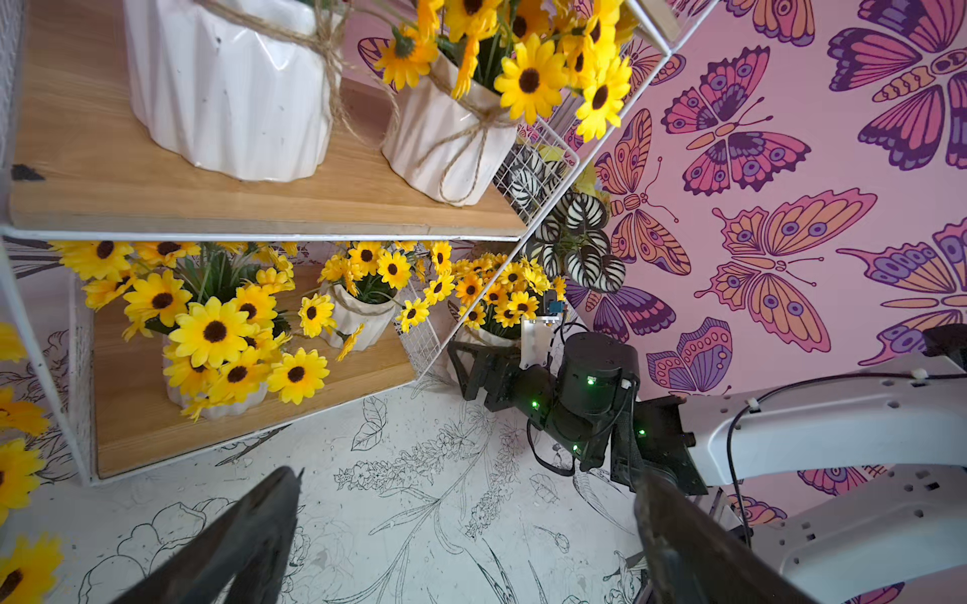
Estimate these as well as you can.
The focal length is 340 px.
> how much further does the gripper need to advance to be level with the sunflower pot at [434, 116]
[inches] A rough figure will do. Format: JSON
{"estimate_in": 7}
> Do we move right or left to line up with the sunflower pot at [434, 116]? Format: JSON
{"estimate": "left"}
